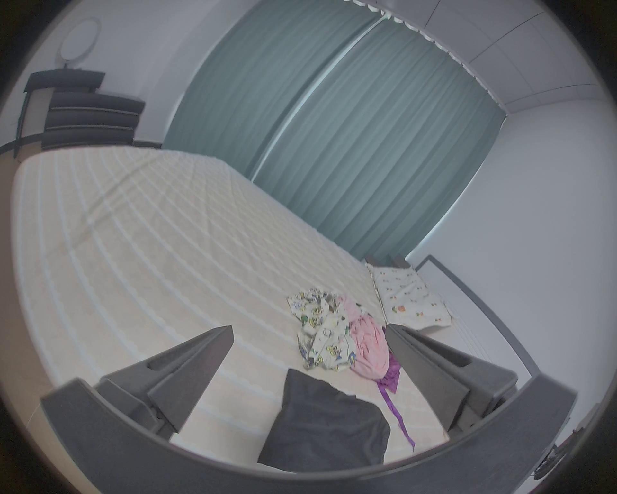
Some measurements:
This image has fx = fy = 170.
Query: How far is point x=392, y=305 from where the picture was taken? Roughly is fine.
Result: approximately 89 centimeters
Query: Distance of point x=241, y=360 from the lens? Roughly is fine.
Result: approximately 29 centimeters
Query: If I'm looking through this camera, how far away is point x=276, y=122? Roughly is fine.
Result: approximately 137 centimeters
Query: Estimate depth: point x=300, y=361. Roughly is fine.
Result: approximately 37 centimeters
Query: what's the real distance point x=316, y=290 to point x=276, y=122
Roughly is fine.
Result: approximately 160 centimeters
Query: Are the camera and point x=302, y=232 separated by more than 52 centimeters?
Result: yep
